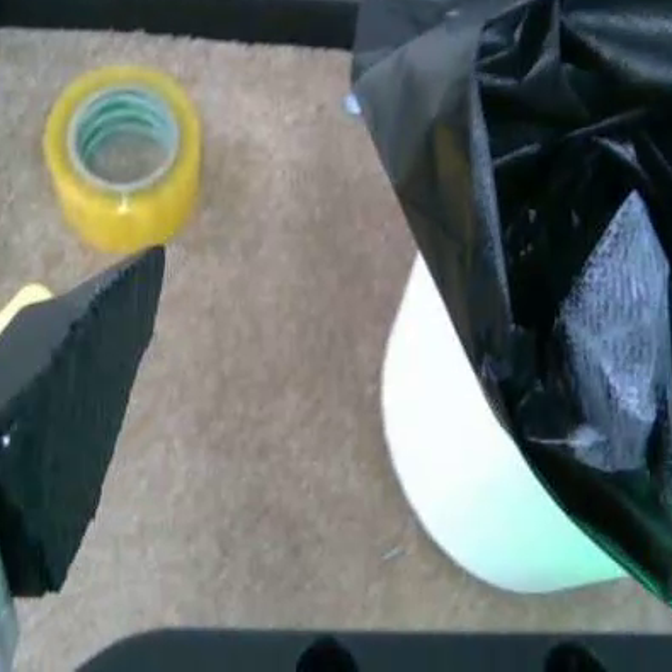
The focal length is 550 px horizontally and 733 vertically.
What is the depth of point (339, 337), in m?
0.463
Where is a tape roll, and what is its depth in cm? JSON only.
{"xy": [135, 211], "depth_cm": 43.8}
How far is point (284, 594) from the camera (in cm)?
37.8
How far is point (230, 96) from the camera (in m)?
0.538
